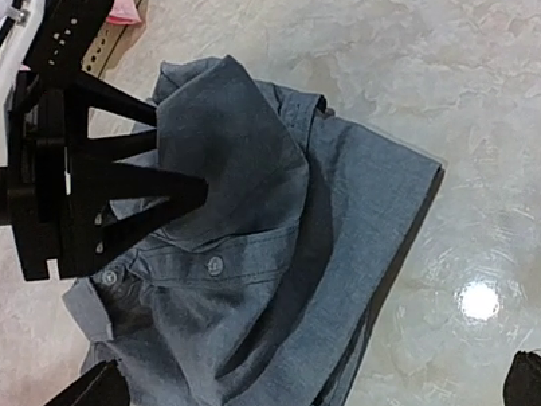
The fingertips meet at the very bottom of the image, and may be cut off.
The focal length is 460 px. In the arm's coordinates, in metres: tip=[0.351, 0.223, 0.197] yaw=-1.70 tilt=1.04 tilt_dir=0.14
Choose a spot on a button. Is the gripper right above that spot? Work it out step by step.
Button: at (216, 265)
Spot straight below the gripper: (451, 391)
Error right in the image ≈ -0.117 m
Error up in the image ≈ 0.080 m
Image right, in the arm's axes = (cos(yaw), sin(yaw)) = (cos(-1.70), sin(-1.70)) = (-0.129, -0.992)
Image up, in the arm's axes = (-sin(yaw), cos(yaw)) = (0.992, -0.129)
Move = error right · image right + error up · image up = -0.117 · (-0.129, -0.992) + 0.080 · (0.992, -0.129) = (0.094, 0.106) m
Goal = tip + move = (0.351, 0.223) + (0.094, 0.106) = (0.445, 0.329) m
Length of the move = √(0.094² + 0.106²) = 0.142 m
Lined up (within 0.02 m)? 0.142 ≥ 0.02, so no
